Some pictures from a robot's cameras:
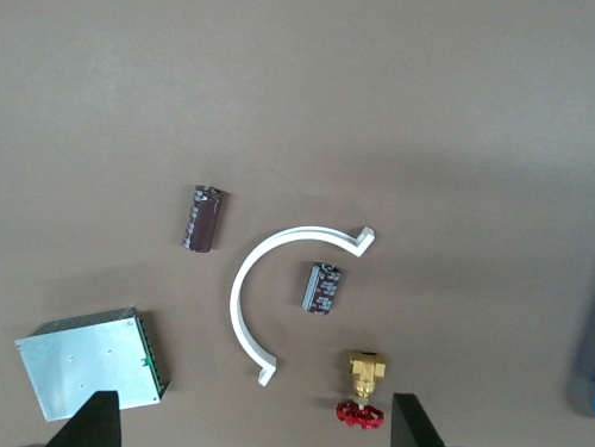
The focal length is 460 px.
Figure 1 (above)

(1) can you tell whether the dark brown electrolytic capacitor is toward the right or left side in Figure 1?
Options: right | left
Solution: left
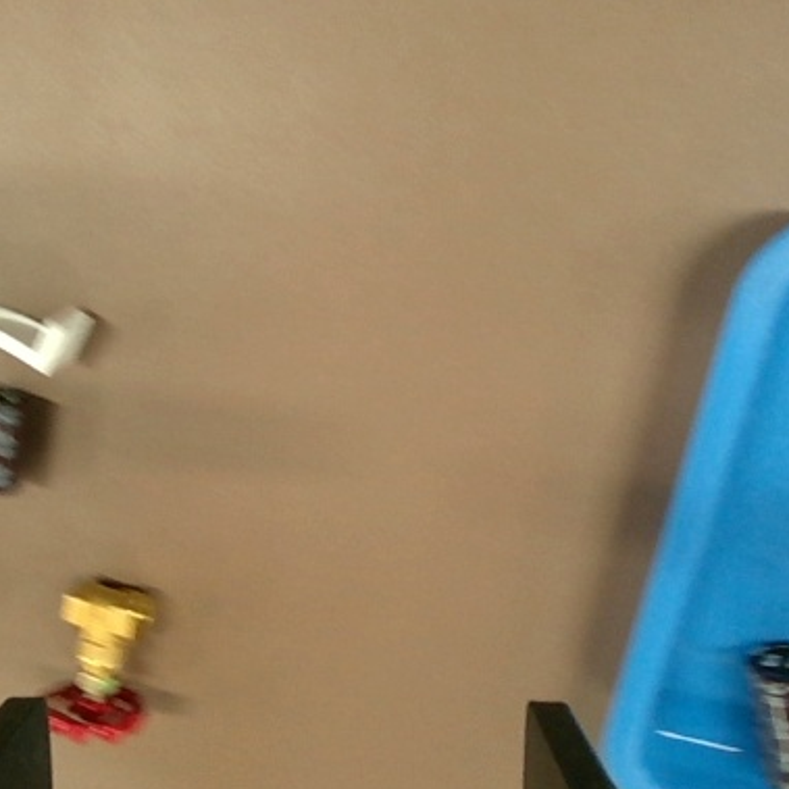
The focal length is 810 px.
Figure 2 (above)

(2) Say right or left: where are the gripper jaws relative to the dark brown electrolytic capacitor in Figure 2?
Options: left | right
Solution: left
